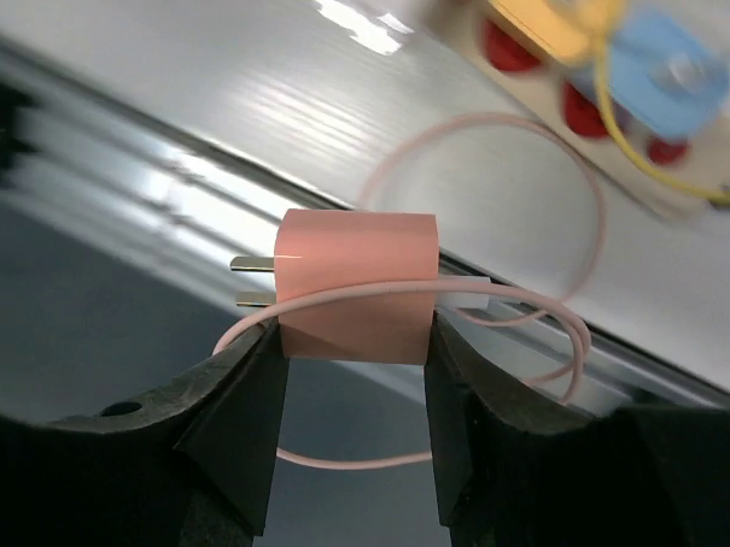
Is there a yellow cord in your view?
Yes, there is a yellow cord at the upper right.
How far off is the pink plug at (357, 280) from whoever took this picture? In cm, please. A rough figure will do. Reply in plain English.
Somewhere near 12 centimeters.
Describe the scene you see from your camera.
Two black gripper fingers hold a pink plug with two metal prongs, and its thin pink cord loops around it. Behind it is a blurry pale, shiny surface with a metallic-looking edge running diagonally, and a darker grey area lies at the lower left. At the upper right there are out-of-focus yellow, blue and red parts on a beige object, with a yellow cord.
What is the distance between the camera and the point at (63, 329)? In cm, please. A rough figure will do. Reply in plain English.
36 centimeters from the camera.
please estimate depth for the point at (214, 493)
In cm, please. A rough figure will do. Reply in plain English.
Estimated at 8 centimeters.
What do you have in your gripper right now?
A pink plug with a cord
